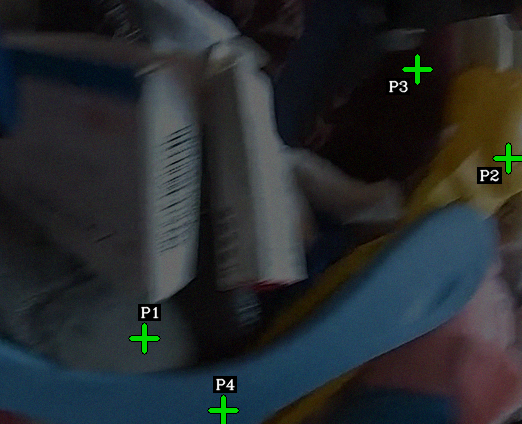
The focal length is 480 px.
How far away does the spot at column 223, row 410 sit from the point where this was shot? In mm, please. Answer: 174
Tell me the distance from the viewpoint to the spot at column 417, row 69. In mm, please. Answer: 190
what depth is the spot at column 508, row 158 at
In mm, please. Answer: 170
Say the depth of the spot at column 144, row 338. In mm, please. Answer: 155
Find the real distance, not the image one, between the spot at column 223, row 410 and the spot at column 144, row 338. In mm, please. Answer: 46
